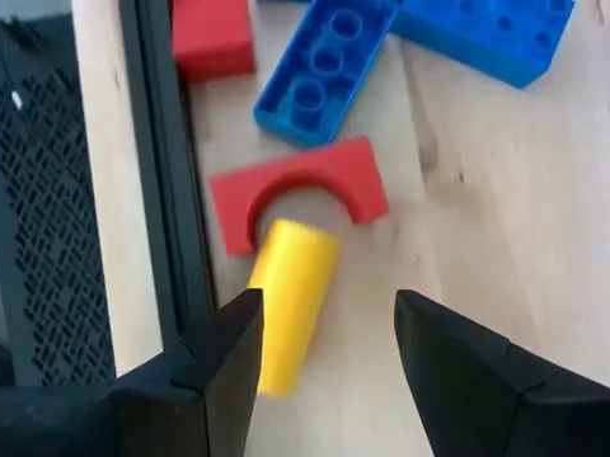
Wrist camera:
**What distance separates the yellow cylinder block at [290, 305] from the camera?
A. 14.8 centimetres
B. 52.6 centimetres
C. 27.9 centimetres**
A. 14.8 centimetres

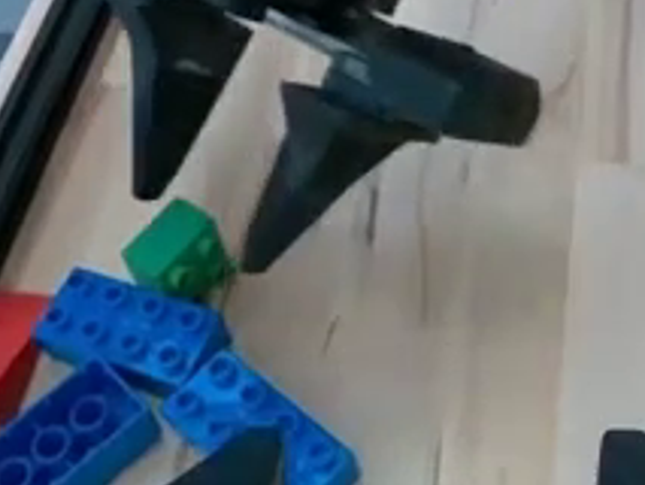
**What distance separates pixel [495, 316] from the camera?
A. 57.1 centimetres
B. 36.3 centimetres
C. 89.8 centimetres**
B. 36.3 centimetres

